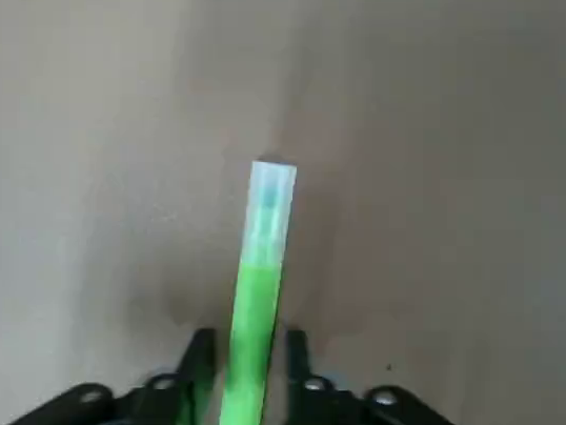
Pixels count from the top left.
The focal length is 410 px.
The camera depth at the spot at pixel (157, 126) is 13.9 centimetres.
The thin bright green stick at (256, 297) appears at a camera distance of 14.3 centimetres.
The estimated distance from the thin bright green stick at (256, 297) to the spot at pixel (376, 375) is 5.5 centimetres.
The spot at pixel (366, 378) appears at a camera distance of 15.2 centimetres.
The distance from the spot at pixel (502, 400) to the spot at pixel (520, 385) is 0.9 centimetres.
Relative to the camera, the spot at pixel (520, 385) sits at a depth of 15.3 centimetres.
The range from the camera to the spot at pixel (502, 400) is 15.3 centimetres.
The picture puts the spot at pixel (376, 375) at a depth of 15.2 centimetres.
